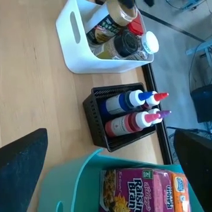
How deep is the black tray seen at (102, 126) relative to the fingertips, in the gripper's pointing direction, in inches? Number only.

7.7

